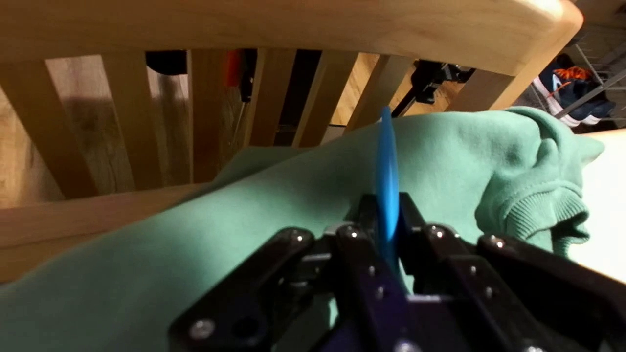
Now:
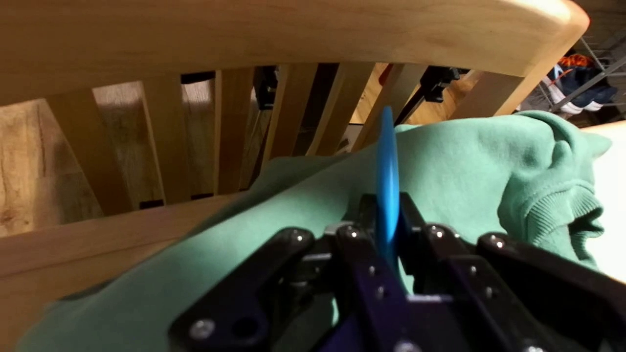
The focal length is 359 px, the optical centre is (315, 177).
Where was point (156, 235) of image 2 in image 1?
[110, 222]
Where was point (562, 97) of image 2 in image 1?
[560, 109]
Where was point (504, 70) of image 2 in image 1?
[494, 68]
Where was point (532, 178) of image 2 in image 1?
[514, 177]
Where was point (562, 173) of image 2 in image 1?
[546, 173]
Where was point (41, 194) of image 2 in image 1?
[28, 185]
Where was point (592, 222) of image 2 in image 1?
[577, 227]
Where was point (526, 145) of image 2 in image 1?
[510, 142]
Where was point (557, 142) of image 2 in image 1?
[543, 140]
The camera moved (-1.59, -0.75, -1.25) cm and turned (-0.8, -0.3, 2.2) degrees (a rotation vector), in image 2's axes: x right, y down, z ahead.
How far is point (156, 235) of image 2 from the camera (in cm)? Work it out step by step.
In image 1: (110, 222)
Lens distortion: small
Corrected for the turn = (110, 222) rotated by (0.8, 0.3, -2.2) degrees = (115, 225)
Disparity in x = 115 − 156 = -41 px
Pixels from centre = 115 − 315 = -200 px
Depth = (focal length × move right − pixels from centre × move ahead) ÷ disparity = (359 × (-1.59) − (-200) × (-1.25)) ÷ (-41) = (-570.81 − 250) ÷ (-41) = -820.81 ÷ (-41) = 20.0 cm
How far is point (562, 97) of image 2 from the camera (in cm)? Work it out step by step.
In image 1: (560, 109)
Lens distortion: small
Corrected for the turn = (560, 109) rotated by (0.8, 0.3, -2.2) degrees = (561, 94)
Disparity in y = 94 − 97 = -3 px, too small to triangulate
Estimated depth ≈ 133.3 cm
